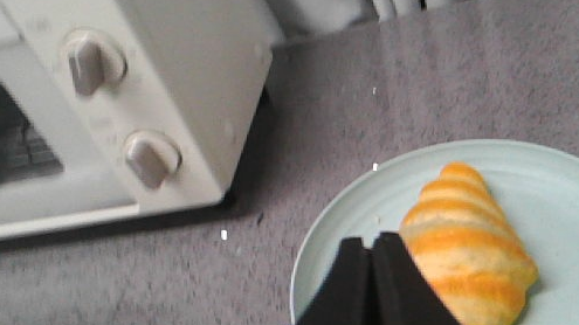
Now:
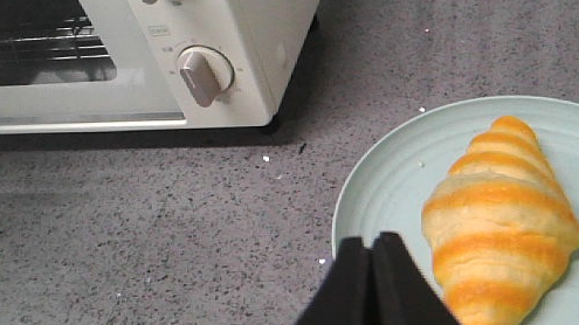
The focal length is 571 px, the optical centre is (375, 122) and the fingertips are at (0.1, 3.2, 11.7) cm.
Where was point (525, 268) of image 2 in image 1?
[481, 309]
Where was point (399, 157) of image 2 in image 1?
[355, 214]
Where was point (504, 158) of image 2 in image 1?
[451, 203]
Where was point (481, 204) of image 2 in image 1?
[431, 250]
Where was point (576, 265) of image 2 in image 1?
[534, 301]
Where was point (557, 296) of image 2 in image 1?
out of view
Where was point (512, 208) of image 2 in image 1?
[462, 251]
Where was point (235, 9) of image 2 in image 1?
[174, 95]
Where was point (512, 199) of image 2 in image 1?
[460, 242]
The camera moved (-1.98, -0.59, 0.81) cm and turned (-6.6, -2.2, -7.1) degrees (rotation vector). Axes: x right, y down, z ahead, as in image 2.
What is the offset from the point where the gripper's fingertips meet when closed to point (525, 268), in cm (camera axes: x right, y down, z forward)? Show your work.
Match in image 1: (481, 309)
Lens distortion: small
Corrected for the turn = (481, 309) rotated by (6.6, 2.2, 7.1) degrees = (481, 252)
Shift in x = 481 - 525 = -44 px
Pixels from centre = 481 - 375 = 106 px
Depth = (focal length × move right - pixels from centre × move ahead) / shift = (571 × (-1.98) - 106 × 0.81) / (-44) = (-1130.58 - 85.86) / (-44) = -1216.44 / (-44) = 27.6 cm
Right of the camera = (x - centre x) × depth / focal length = (525 - 375) × 27.6 / 571 = 7.3 cm
Down from the camera = (y - centre y) × depth / focal length = (268 - 122) × 27.6 / 571 = 7.1 cm
Offset = (right, down, depth) - fingertips = (7.3, 7.1, 27.6) - (0.1, 3.2, 11.7) = (7.2, 3.9, 15.9) cm
Is that point where the fingertips would close? no
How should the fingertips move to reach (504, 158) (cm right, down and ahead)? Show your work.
Match in image 1: (451, 203)
Lens distortion: small
Corrected for the turn = (451, 203) rotated by (6.6, 2.2, 7.1) degrees = (466, 147)
Shift in x = 466 - 504 = -38 px
Pixels from centre = 466 - 375 = 91 px
Depth = (focal length × move right - pixels from centre × move ahead) / shift = (571 × (-1.98) - 91 × 0.81) / (-38) = (-1130.58 - 73.71) / (-38) = -1204.29 / (-38) = 31.7 cm
Right of the camera = (x - centre x) × depth / focal length = (504 - 375) × 31.7 / 571 = 7.2 cm
Down from the camera = (y - centre y) × depth / focal length = (158 - 122) × 31.7 / 571 = 2.0 cm
Offset = (right, down, depth) - fingertips = (7.2, 2.0, 31.7) - (0.1, 3.2, 11.7) = (7.1, -1.2, 20.0) cm
Is that point where the fingertips would close? no
